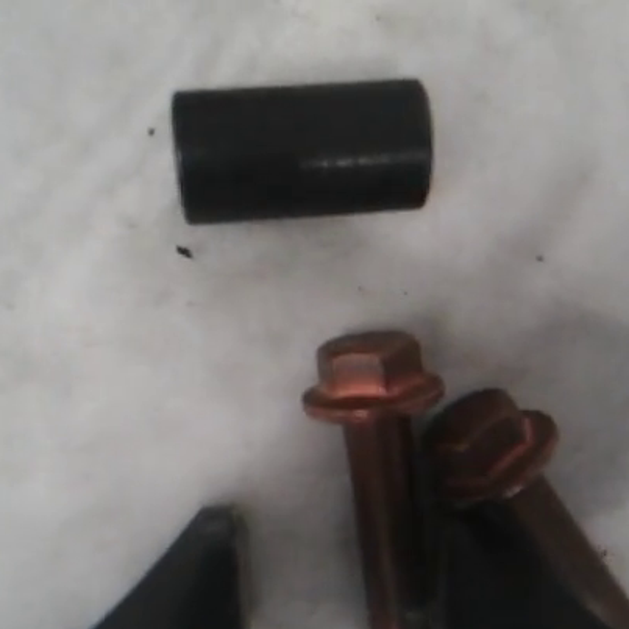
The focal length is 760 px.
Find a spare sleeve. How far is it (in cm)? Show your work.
Position in the image: (303, 152)
Edge pixels: (177, 158), (431, 144)
Span in the image = √((431 - 177)² + (158 - 144)²) = 254 px
Real span ≈ 3.4 cm
Depth = focal length × real span / span in the image = 760 × 3.4 / 254 = 10.2 cm
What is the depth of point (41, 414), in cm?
11.7
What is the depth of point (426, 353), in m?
0.121
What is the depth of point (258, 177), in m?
0.102
